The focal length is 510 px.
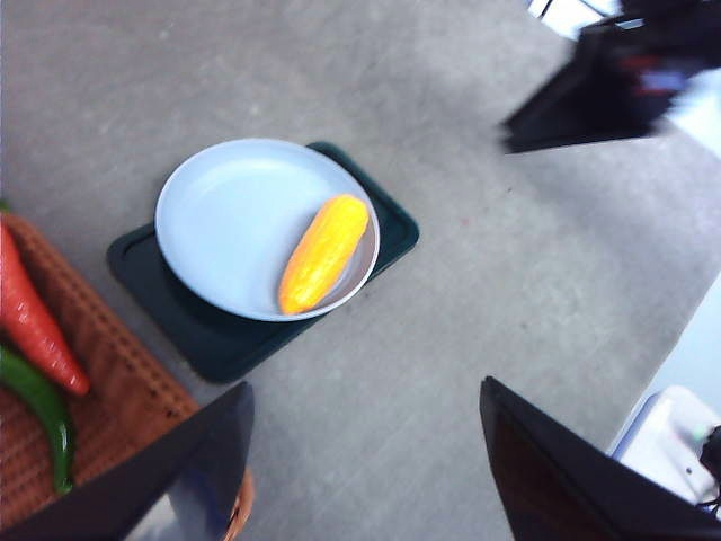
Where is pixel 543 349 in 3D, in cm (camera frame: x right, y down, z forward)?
(17.7, 8.0, 51.9)

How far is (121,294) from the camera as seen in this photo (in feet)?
1.428

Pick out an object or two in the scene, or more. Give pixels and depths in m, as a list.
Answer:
- green pepper (39,405): 0.343 m

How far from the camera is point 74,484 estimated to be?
0.342 meters

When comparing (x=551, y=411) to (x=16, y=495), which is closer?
(x=16, y=495)

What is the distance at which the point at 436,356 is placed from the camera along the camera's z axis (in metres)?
0.482

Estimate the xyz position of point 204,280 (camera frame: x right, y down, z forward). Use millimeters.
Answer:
(-146, 8, 455)

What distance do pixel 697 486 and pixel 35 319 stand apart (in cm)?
58.1

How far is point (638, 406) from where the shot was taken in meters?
0.514

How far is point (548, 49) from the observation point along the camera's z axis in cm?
83.6

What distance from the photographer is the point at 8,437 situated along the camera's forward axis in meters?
0.348

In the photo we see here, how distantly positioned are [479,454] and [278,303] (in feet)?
0.720

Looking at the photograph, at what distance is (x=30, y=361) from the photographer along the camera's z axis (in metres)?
0.356

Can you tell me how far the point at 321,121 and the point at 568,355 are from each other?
15.03 inches

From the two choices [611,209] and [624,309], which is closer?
[624,309]

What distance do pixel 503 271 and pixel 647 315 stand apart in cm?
17.6

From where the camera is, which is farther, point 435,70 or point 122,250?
point 435,70

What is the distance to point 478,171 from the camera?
63.5 cm
